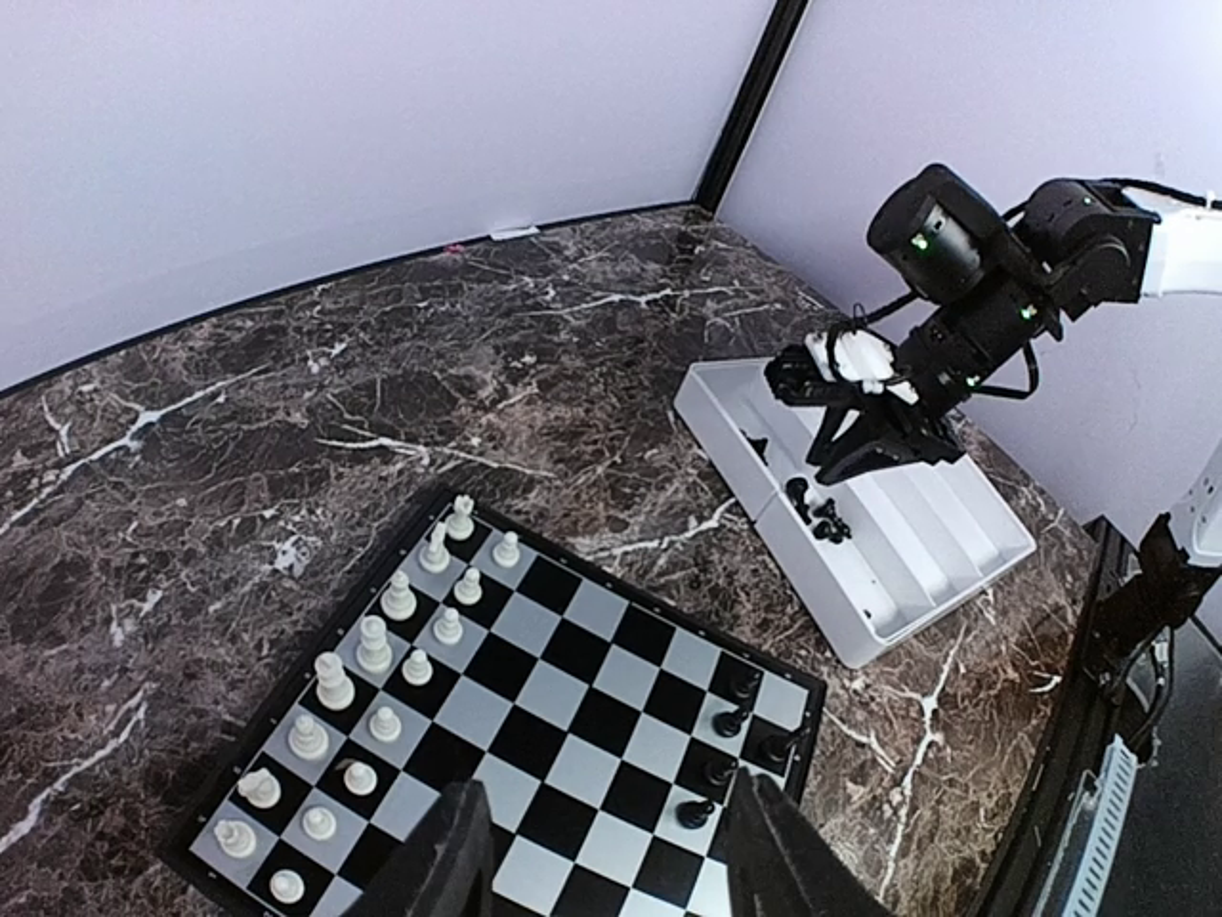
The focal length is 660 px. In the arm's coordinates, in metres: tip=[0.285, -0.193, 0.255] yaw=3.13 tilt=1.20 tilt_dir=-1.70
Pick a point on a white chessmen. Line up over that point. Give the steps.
White chessmen: at (396, 600)
Where the gripper would land: (462, 912)
Offset right in the image ≈ -0.053 m
Offset up in the image ≈ 0.155 m
Image right, in the arm's axes = (cos(yaw), sin(yaw)) = (cos(3.13), sin(3.13)) = (-1.000, 0.012)
Image up, in the arm's axes = (-sin(yaw), cos(yaw)) = (-0.012, -1.000)
Move = offset right * image right + offset up * image up = -0.053 * (-1.000, 0.012) + 0.155 * (-0.012, -1.000) = (0.051, -0.156) m
Goal = tip + move = (0.285, -0.193) + (0.051, -0.156) = (0.336, -0.349) m
Distance to move = sqrt(0.051^2 + (-0.156)^2) = 0.164 m
Already lined up (within 0.02 m)? 0.164 >= 0.02, so no
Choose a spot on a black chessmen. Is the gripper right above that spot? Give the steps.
Black chessmen: at (694, 812)
Where the gripper would land: (462, 912)
Offset right in the image ≈ 0.115 m
Offset up in the image ≈ 0.056 m
Image right, in the arm's axes = (cos(yaw), sin(yaw)) = (cos(3.13), sin(3.13)) = (-1.000, 0.012)
Image up, in the arm's axes = (-sin(yaw), cos(yaw)) = (-0.012, -1.000)
Move = offset right * image right + offset up * image up = 0.115 * (-1.000, 0.012) + 0.056 * (-0.012, -1.000) = (-0.116, -0.055) m
Goal = tip + move = (0.285, -0.193) + (-0.116, -0.055) = (0.169, -0.248) m
Distance to move = sqrt((-0.116)^2 + (-0.055)^2) = 0.128 m
Lined up (within 0.02 m)? 0.128 >= 0.02, so no
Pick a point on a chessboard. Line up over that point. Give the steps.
Chessboard: at (604, 715)
Where the gripper would land: (462, 912)
Offset right in the image ≈ 0.068 m
Offset up in the image ≈ 0.111 m
Image right, in the arm's axes = (cos(yaw), sin(yaw)) = (cos(3.13), sin(3.13)) = (-1.000, 0.012)
Image up, in the arm's axes = (-sin(yaw), cos(yaw)) = (-0.012, -1.000)
Move = offset right * image right + offset up * image up = 0.068 * (-1.000, 0.012) + 0.111 * (-0.012, -1.000) = (-0.069, -0.110) m
Goal = tip + move = (0.285, -0.193) + (-0.069, -0.110) = (0.216, -0.303) m
Distance to move = sqrt((-0.069)^2 + (-0.110)^2) = 0.130 m
Already lined up (within 0.02 m)? 0.130 >= 0.02, so no
